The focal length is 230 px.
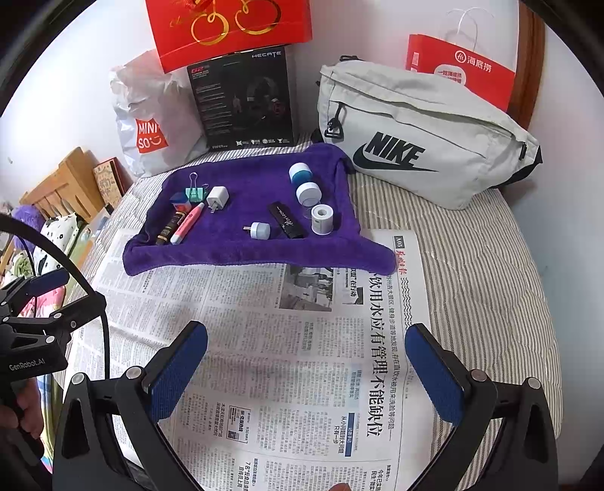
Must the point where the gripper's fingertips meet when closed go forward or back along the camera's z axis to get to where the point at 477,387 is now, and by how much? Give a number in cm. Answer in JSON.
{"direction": "back", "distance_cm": 7.5}

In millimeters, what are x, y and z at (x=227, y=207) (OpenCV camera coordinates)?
(-132, -82, 364)

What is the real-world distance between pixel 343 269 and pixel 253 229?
0.420ft

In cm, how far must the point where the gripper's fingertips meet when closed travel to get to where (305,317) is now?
12.9

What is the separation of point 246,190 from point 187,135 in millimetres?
235

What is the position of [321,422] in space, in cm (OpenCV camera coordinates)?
(1.4, 16.1, 18.6)

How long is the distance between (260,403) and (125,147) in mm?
619

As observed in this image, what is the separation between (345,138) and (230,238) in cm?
25.2

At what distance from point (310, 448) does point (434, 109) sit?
456mm

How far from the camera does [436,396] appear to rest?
70 millimetres

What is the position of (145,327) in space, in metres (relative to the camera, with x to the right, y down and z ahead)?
(-0.217, 0.094, 0.247)

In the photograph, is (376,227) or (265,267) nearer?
(265,267)

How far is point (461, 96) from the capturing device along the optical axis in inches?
9.24

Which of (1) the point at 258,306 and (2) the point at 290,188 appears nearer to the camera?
(1) the point at 258,306

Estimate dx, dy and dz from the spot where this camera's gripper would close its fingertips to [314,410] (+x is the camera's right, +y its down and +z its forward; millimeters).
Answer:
(6, 114, 64)

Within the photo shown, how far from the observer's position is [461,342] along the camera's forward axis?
0.218 m

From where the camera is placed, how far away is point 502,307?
23.5 centimetres

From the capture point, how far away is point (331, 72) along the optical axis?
11.52 inches

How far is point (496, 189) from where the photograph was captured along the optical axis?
380mm

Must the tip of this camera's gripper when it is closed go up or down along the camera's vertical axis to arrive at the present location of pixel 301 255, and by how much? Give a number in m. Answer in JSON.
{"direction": "up", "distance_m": 0.038}

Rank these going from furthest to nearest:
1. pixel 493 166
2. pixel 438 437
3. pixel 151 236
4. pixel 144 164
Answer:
pixel 144 164 → pixel 151 236 → pixel 493 166 → pixel 438 437

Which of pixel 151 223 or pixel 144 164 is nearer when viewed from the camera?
pixel 151 223

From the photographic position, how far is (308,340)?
237 millimetres

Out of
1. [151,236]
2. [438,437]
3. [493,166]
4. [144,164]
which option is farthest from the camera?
[144,164]

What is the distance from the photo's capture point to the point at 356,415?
18.7 centimetres

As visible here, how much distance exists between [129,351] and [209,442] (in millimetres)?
156

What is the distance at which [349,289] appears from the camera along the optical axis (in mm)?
271
